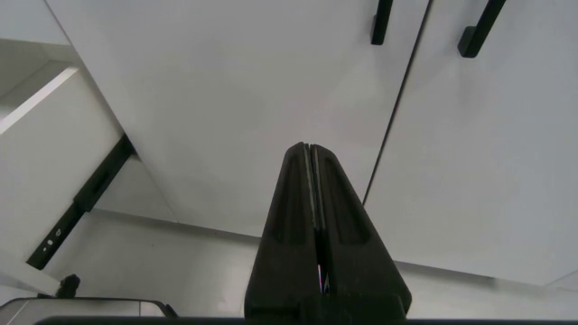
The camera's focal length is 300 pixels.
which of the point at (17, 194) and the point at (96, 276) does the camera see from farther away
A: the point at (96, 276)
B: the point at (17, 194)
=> A: the point at (96, 276)
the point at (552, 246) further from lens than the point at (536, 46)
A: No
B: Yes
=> B: Yes
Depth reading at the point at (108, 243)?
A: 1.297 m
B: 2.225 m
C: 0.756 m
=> C: 0.756 m
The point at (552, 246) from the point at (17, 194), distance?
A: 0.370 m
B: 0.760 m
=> B: 0.760 m
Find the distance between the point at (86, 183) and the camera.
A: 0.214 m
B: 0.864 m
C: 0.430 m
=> C: 0.430 m
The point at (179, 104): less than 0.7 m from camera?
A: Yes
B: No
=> A: Yes
